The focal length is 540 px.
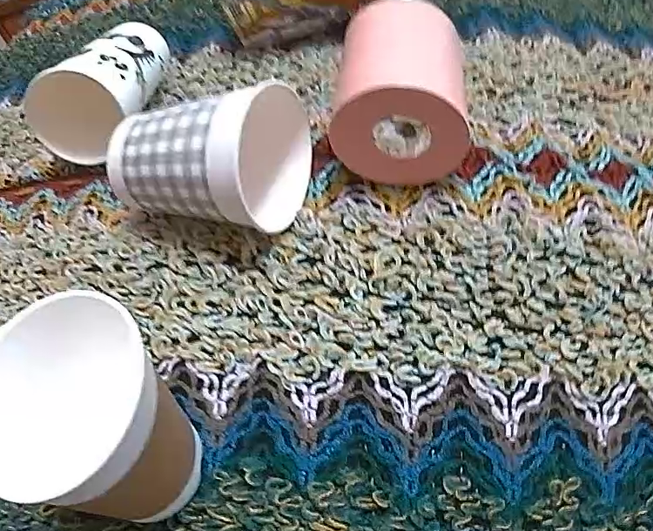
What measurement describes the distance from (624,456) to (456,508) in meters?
0.075

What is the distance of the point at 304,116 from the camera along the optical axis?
0.268 metres

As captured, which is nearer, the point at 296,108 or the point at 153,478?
the point at 153,478

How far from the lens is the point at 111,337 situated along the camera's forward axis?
15.7 cm

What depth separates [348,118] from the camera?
0.792ft

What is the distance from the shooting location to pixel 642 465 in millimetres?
181

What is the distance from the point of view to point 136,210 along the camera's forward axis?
29.7 cm

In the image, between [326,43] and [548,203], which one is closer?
[548,203]

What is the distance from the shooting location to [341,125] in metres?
0.245

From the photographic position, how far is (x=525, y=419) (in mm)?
200

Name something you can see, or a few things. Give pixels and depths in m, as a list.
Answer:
- table (509, 346): 0.215 m

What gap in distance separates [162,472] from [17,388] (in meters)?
0.058

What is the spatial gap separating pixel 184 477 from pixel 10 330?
87 millimetres

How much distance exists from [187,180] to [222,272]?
5.1 centimetres

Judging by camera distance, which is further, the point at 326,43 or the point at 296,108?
the point at 326,43

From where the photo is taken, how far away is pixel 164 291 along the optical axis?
0.260 metres

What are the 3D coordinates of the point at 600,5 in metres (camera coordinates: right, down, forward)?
(0.212, -0.227, 0.362)

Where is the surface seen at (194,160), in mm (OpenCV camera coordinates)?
(-56, -47, 227)
